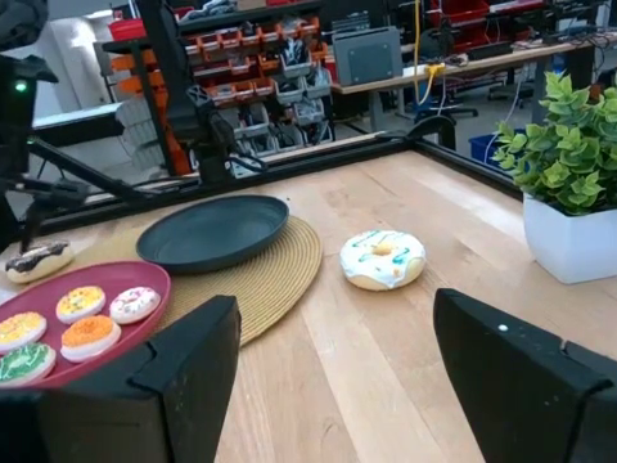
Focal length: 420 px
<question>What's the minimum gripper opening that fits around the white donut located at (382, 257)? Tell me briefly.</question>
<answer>8.0 centimeters or so.</answer>
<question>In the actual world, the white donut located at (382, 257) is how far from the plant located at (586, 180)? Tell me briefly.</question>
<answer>Straight line: 17.0 centimeters.</answer>
